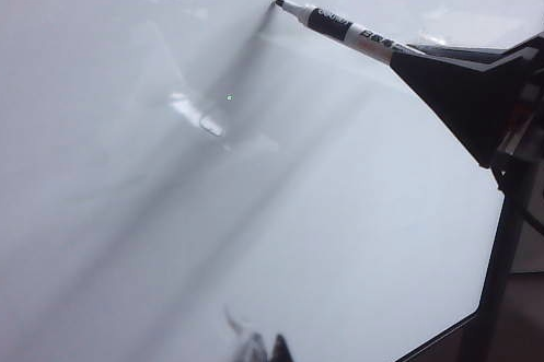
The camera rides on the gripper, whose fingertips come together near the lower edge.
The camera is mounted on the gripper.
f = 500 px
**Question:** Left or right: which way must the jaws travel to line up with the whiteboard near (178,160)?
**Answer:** Left

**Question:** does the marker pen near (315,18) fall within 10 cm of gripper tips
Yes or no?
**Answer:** No

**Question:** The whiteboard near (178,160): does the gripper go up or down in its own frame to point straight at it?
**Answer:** Down

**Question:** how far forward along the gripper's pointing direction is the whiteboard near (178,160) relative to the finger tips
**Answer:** 22.1 cm

